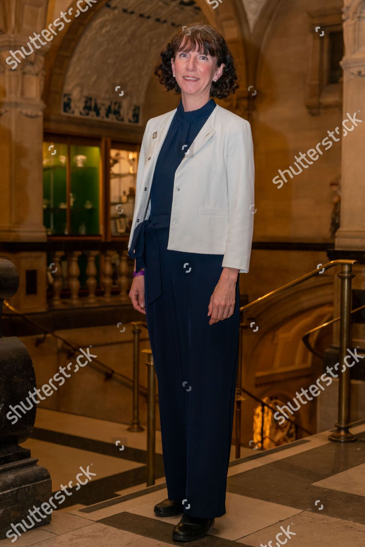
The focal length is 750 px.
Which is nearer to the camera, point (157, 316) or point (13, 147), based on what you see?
point (157, 316)

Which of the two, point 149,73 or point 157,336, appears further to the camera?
point 149,73

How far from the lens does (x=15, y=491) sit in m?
2.98

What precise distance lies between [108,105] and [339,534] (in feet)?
39.2

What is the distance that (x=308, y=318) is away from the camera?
41.3ft

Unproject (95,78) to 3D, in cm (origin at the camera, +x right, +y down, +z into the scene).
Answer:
(-157, -353, 1351)

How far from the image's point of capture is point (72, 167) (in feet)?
44.7

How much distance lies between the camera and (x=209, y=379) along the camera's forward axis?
282 centimetres

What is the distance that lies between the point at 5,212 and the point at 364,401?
5729 mm

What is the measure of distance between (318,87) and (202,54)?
9.06m

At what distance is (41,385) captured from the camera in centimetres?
992

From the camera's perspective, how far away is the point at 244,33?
38.1ft

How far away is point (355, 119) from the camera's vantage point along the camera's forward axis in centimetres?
682

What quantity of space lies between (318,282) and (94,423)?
5.15m

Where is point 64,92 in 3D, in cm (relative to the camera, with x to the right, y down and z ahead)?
(-208, -320, 1318)

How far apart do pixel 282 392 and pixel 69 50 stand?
7001 mm

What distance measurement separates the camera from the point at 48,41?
32.6ft

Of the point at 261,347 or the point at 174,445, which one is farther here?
the point at 261,347

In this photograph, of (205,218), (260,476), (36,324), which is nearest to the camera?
(205,218)

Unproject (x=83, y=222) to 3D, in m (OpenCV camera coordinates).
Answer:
(-1.84, -0.95, 13.92)

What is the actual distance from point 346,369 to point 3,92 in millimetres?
6804

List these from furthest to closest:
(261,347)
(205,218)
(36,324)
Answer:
1. (261,347)
2. (36,324)
3. (205,218)

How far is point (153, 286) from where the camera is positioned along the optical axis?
2.90 metres
